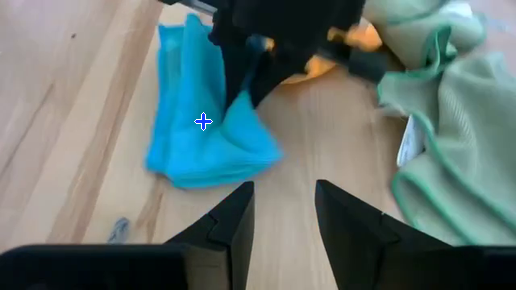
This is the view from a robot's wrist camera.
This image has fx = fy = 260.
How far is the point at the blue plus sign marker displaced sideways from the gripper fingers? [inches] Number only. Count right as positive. -2.3
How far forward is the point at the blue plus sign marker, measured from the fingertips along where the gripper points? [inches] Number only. 4.7
